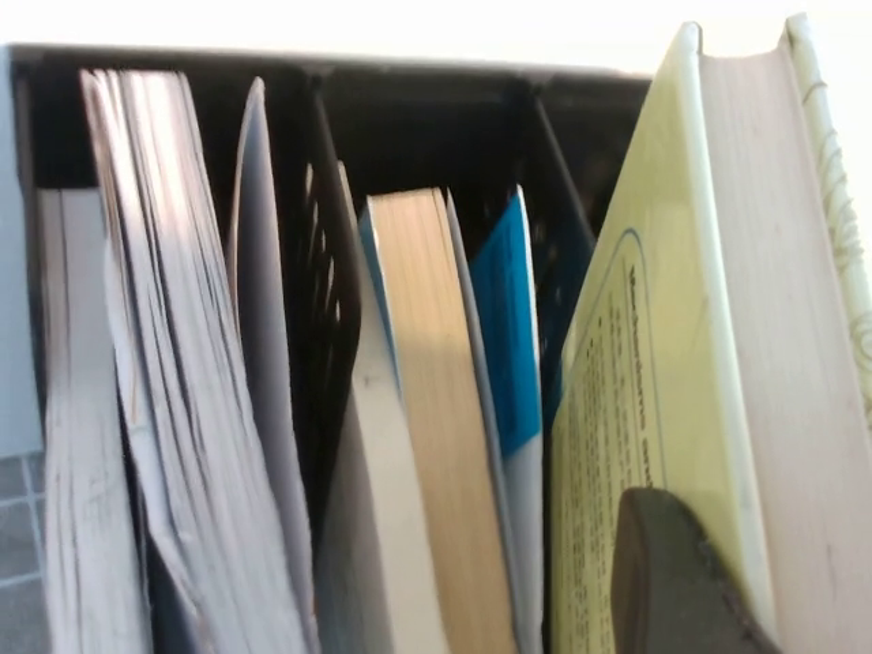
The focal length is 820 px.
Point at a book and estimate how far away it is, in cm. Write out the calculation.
Pixel: (406, 221)
Opposite edges: (409, 430), (482, 416)
Apparent span = sqrt((482 - 409)^2 + (430 - 416)^2) = 74 px
Actual span: about 2.3 cm
Distance = focal length * actual span / apparent span = 820 * 2.3 / 74 = 25.5 cm
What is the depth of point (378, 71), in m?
0.282
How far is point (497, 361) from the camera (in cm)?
28.0
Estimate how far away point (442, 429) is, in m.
0.240
